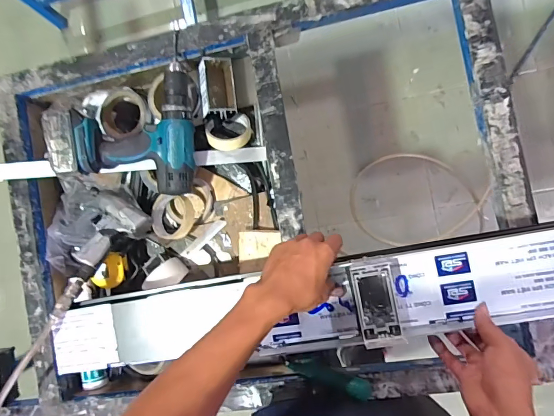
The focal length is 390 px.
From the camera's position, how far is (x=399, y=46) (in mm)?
1387

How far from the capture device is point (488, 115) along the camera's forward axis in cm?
60.8

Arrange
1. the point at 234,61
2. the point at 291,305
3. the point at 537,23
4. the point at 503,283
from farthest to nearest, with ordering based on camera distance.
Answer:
the point at 537,23
the point at 234,61
the point at 503,283
the point at 291,305

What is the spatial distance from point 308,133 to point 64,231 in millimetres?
929

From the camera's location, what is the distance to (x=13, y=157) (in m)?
0.708

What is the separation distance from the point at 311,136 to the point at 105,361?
103.2 cm

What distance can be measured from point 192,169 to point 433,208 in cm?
96.9

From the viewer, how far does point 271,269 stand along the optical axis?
49.6 centimetres

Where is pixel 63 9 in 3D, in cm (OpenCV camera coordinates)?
(-93.7, -87.2, 162.7)

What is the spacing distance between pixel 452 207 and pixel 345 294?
93.2 cm

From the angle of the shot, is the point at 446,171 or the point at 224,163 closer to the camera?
the point at 224,163

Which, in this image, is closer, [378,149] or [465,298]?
[465,298]

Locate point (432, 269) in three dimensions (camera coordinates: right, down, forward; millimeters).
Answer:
(216, 86, 561)

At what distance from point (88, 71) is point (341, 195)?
94.4 centimetres

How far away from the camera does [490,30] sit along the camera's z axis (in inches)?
23.88

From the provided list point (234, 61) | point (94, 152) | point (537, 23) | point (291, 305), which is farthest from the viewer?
point (537, 23)

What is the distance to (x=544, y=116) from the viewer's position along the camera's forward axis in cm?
132.6

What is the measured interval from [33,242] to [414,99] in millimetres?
1231

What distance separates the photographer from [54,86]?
2.341 ft

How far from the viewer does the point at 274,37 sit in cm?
65.3

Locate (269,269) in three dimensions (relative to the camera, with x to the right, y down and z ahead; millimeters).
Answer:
(-11, 79, 499)

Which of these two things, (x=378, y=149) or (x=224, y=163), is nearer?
(x=224, y=163)

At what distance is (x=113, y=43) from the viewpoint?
1.584 meters
